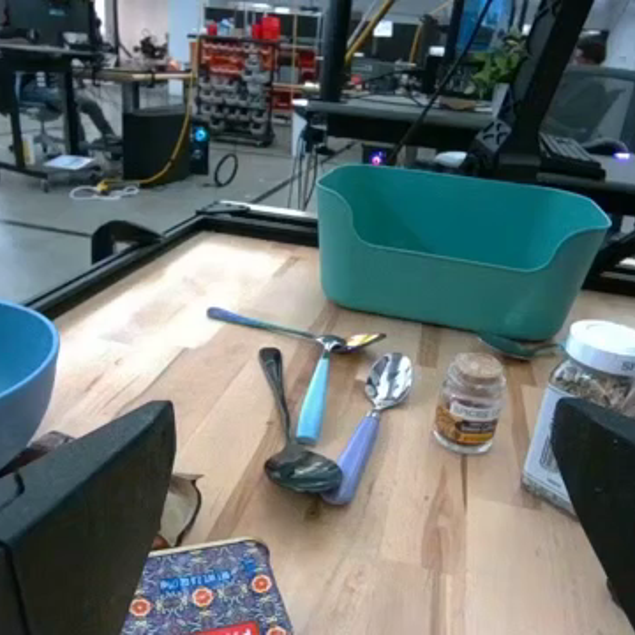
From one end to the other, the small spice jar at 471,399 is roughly 6.5 cm.
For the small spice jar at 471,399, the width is 3.8 cm.
